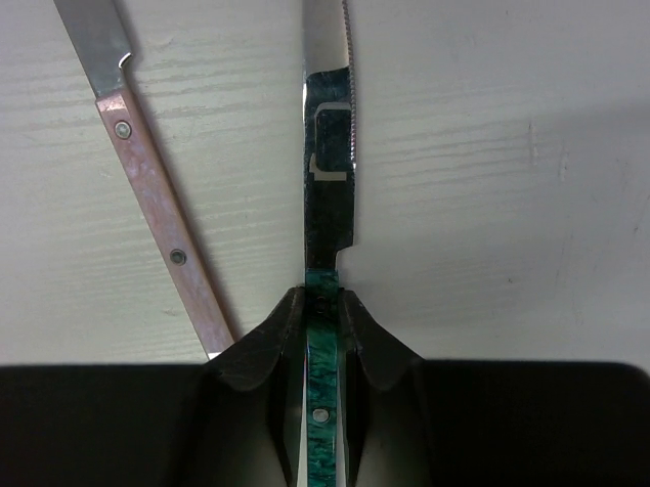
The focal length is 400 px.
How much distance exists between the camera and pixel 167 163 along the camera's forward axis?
0.451ft

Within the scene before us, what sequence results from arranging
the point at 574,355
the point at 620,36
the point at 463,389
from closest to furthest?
the point at 463,389, the point at 620,36, the point at 574,355

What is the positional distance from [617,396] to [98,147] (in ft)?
0.503

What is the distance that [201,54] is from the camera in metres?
0.129

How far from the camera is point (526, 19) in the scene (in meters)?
0.124

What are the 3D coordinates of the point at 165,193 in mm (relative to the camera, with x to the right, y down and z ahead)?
(-54, -17, 136)

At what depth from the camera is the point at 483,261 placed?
0.144 m

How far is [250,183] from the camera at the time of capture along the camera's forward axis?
0.456 feet

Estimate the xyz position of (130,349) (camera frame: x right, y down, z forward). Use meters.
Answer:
(-0.076, 0.042, 0.157)

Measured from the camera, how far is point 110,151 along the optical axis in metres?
0.138

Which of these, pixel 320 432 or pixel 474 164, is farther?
pixel 320 432

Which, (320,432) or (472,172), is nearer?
(472,172)

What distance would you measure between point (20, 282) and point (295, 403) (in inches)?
4.75

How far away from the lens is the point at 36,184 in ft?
0.463

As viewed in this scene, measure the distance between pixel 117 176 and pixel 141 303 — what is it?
1.88 inches

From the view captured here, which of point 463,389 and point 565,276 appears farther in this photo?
point 565,276

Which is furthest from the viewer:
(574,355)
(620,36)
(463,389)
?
(574,355)

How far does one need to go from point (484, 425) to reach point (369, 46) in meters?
0.124

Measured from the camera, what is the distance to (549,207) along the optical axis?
0.139 meters

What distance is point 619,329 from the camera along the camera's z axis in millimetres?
149

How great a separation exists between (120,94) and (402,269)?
0.112 m

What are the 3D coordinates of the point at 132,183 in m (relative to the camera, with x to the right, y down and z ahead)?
(-0.065, -0.020, 0.135)

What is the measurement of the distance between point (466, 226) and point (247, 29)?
3.85 inches
